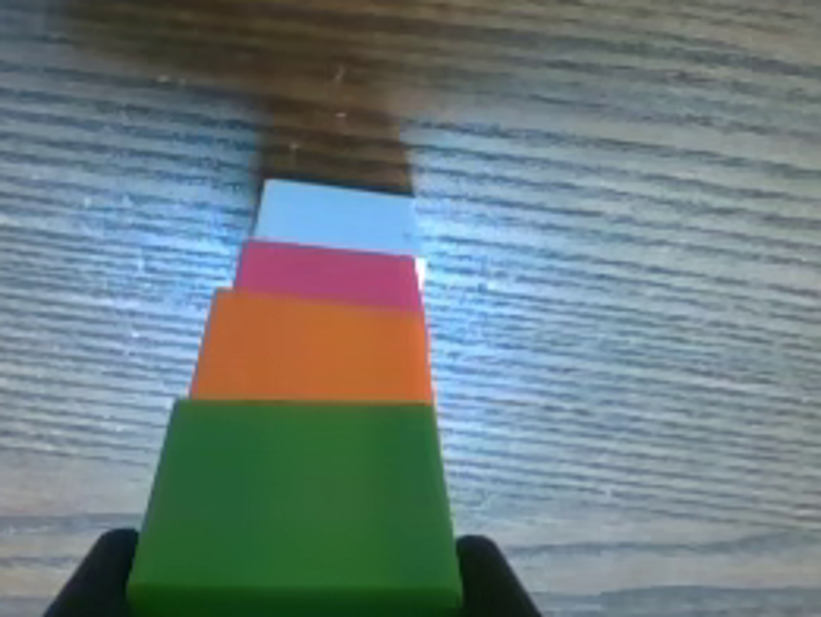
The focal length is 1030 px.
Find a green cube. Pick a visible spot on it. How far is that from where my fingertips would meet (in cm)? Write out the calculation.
Where the fingertips would meet: at (297, 595), depth ~ 9.9 cm
Green cube: at (294, 571), depth ~ 8.3 cm
Ahead = object depth - fingertip depth = 8.3 - 9.9 = -1.6 cm
Right of the fingertips ~ 0.0 cm
Down from the fingertips ~ -0.7 cm
Straight-line distance = sqrt(ahead**2 + right**2 + down**2) = sqrt((-1.6)**2 + 0.0**2 + (-0.7)**2) = 1.7 cm
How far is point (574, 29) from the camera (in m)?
0.162
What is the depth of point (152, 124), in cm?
17.1
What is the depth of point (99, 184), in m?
0.176
